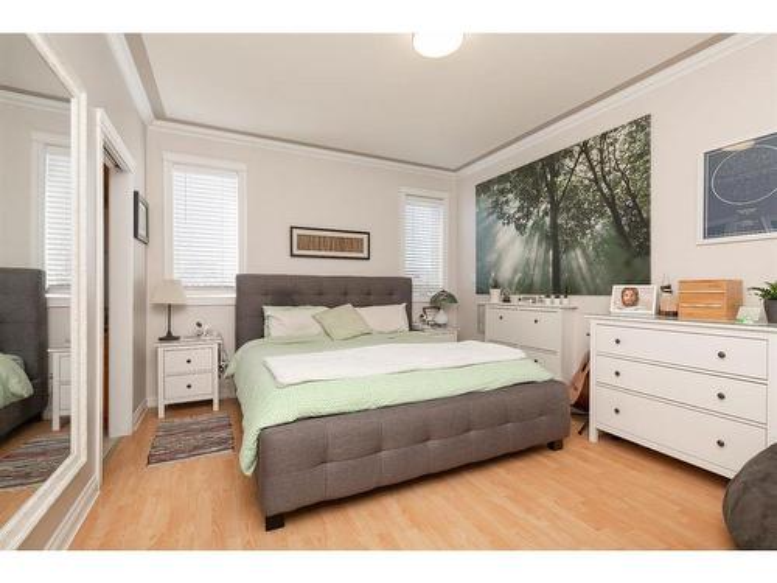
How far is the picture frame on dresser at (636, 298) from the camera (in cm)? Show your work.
Edge pixels: (610, 300), (657, 300)
Actual size ≈ 35.5 cm
Size in the image = 657 - 610 = 47 px
Focal length ≈ 360 px
Distance = focal length × actual size / size in the image = 360 × 35.5 / 47 = 271.9 cm
